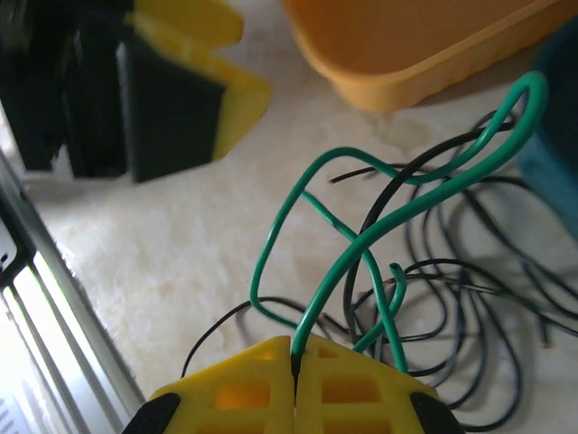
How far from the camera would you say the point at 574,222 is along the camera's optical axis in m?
0.181

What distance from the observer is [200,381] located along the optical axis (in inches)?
2.66

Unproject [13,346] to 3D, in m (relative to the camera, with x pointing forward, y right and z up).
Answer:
(0.320, -0.250, -0.114)

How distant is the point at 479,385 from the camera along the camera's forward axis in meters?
0.209

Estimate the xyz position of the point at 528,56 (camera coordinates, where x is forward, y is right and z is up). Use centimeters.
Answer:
(22.9, 15.6, 10.7)

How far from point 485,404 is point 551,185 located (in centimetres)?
13.0

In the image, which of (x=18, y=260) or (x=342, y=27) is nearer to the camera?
(x=342, y=27)

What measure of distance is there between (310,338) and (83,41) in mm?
107

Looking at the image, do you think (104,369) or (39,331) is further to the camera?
(39,331)

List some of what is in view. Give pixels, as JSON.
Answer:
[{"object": "green cable", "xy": [361, 244]}]

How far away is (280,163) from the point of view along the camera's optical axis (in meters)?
0.270

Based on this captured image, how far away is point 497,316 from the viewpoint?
0.695 ft

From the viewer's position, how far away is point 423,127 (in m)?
0.242

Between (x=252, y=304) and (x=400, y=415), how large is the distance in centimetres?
20.6

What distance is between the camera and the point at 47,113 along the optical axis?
0.398 ft

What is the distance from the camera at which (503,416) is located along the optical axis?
7.99 inches

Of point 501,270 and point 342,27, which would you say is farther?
point 342,27

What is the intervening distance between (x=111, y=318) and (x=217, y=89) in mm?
245
